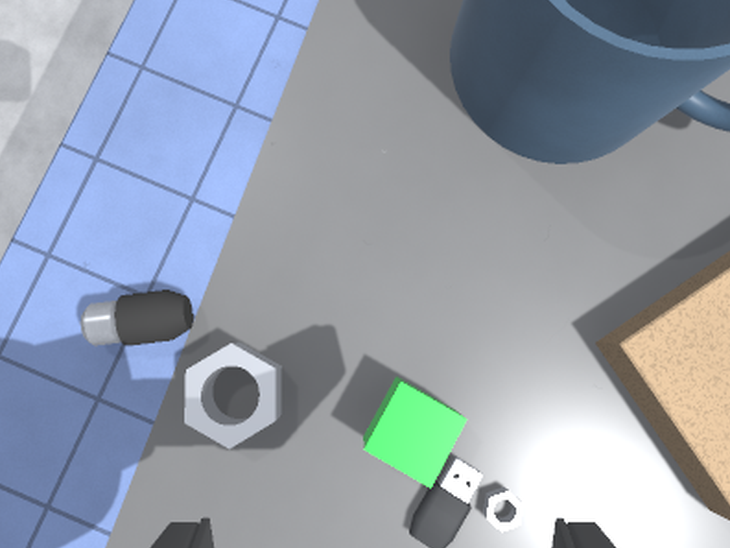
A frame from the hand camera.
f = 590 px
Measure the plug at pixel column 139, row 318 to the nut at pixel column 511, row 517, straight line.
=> Just about 0.155 metres.
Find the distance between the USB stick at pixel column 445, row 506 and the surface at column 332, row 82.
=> Approximately 0.172 metres.
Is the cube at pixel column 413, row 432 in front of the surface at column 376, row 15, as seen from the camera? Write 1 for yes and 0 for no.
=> 1
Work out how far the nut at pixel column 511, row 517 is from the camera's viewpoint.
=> Estimated at 0.222 metres.
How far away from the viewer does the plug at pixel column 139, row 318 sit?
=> 0.213 metres from the camera.
